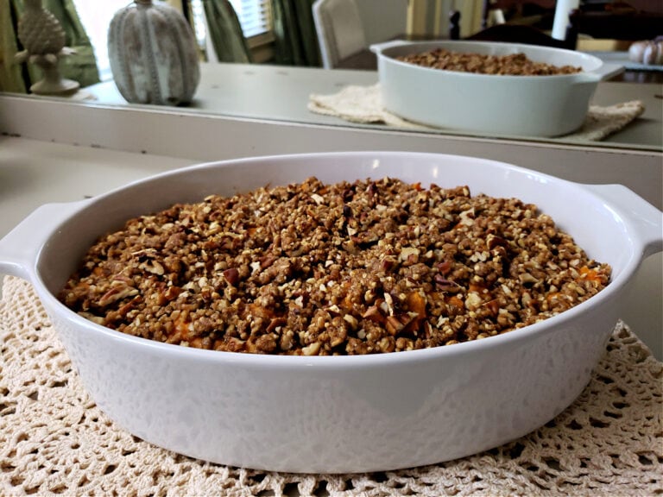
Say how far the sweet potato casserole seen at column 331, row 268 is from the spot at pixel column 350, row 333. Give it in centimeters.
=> 5.0 cm
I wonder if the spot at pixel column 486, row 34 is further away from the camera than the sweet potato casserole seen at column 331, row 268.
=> Yep
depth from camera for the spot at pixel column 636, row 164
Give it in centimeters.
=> 63.2 cm
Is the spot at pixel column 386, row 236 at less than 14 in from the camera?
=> Nope
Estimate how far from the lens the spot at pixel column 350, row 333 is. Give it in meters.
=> 0.454 m
